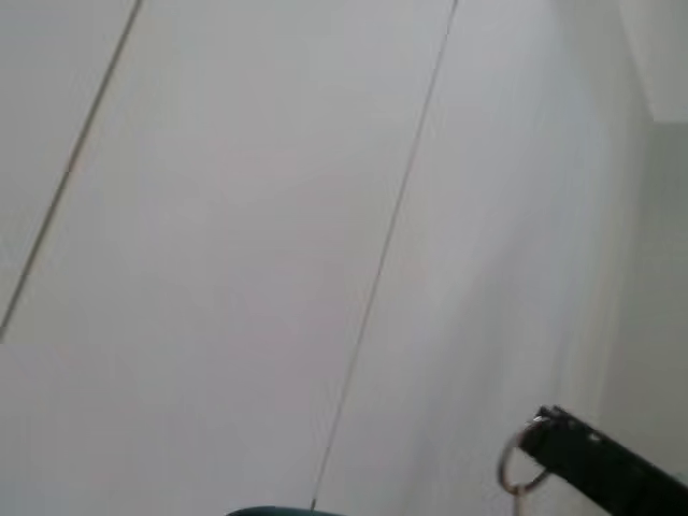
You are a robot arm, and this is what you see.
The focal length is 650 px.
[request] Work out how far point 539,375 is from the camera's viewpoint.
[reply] Around 110.7 cm
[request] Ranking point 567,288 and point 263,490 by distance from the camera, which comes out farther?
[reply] Point 567,288
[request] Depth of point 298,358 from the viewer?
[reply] Around 59.9 cm
